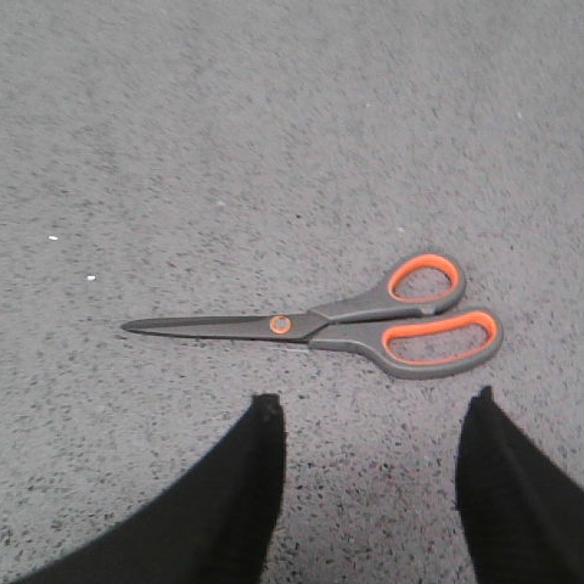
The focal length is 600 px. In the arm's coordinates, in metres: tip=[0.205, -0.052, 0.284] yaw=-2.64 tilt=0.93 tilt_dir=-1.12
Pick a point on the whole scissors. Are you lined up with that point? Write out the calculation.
Whole scissors: pixel (353, 324)
Going straight down, the gripper lands at: (326, 560)
Offset right in the picture ≈ 0.006 m
Offset up in the picture ≈ 0.115 m
Picture right, in the arm's axes = (cos(yaw), sin(yaw)) = (cos(-2.64), sin(-2.64)) = (-0.877, -0.481)
Picture up, in the arm's axes = (-sin(yaw), cos(yaw)) = (0.481, -0.877)
Move = offset right * picture right + offset up * picture up = 0.006 * (-0.877, -0.481) + 0.115 * (0.481, -0.877) = (0.050, -0.104) m
Target = tip + move = (0.205, -0.052) + (0.050, -0.104) = (0.255, -0.156) m
Length of the move = sqrt(0.050^2 + (-0.104)^2) = 0.115 m
Lined up (within 0.02 m)? 0.115 >= 0.02, so no
